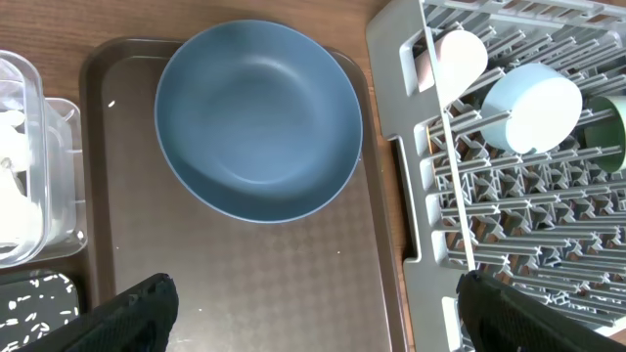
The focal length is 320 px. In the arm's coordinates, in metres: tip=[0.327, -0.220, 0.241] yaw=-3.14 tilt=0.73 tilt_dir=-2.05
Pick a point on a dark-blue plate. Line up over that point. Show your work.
Dark-blue plate: pixel (259, 117)
Spot straight below the gripper: (219, 249)
Error right in the picture ≈ 0.033 m
Error up in the picture ≈ 0.142 m
Picture right, in the arm's axes = (cos(yaw), sin(yaw)) = (cos(-3.14), sin(-3.14)) = (-1.000, -0.002)
Picture up, in the arm's axes = (-sin(yaw), cos(yaw)) = (0.002, -1.000)
Move = error right * picture right + error up * picture up = 0.033 * (-1.000, -0.002) + 0.142 * (0.002, -1.000) = (-0.033, -0.142) m
Target = tip + move = (0.327, -0.220) + (-0.033, -0.142) = (0.294, -0.362) m
Length of the move = sqrt((-0.033)^2 + (-0.142)^2) = 0.146 m
Already lined up (within 0.02 m)? 0.146 >= 0.02, so no
